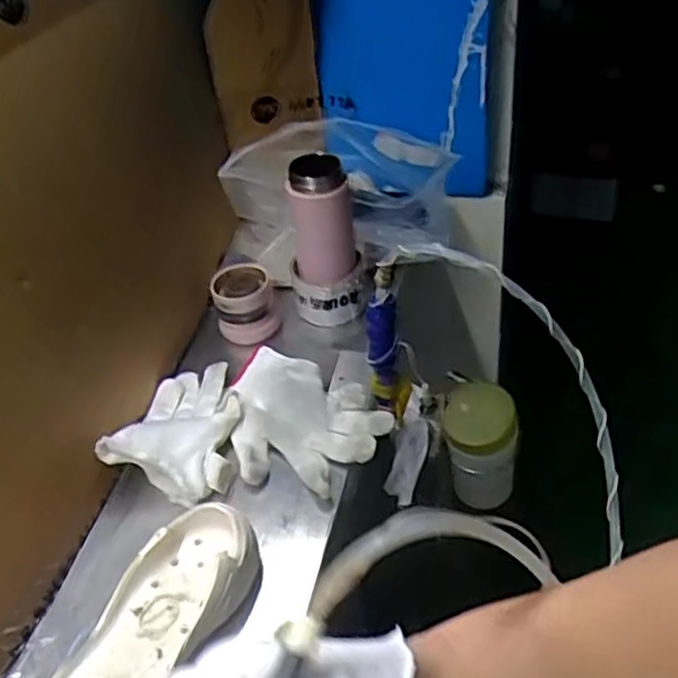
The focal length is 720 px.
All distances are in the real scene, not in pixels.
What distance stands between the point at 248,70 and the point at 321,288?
27.4cm

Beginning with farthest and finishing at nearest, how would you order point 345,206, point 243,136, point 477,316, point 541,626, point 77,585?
point 477,316, point 243,136, point 345,206, point 77,585, point 541,626

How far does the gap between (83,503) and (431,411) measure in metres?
0.365

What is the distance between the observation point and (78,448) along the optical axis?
2.031 feet

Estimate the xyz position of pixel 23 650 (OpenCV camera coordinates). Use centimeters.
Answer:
(-24.6, 24.2, 55.8)

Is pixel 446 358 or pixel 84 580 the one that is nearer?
pixel 84 580

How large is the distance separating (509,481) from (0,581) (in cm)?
49.2

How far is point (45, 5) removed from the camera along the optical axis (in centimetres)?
53.9

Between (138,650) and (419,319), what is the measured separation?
826 millimetres

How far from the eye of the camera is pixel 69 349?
597 millimetres

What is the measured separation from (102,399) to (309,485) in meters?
0.201

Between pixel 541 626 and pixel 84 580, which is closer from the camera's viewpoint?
pixel 541 626

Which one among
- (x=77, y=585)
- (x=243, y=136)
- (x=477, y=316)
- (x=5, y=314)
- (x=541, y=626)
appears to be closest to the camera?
(x=541, y=626)

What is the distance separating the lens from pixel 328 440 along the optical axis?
0.668 m

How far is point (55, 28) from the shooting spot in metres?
0.552

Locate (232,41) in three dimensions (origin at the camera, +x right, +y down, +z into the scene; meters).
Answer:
(-0.118, -0.330, 0.795)

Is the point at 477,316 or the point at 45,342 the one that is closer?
the point at 45,342

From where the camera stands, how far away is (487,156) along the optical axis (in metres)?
0.962

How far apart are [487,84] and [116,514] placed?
2.122 feet

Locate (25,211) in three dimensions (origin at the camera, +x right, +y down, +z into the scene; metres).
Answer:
(-0.230, -0.093, 0.526)

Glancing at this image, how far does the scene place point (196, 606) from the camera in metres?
0.546

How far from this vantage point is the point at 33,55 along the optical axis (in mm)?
528

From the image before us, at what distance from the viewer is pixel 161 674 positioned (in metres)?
0.515
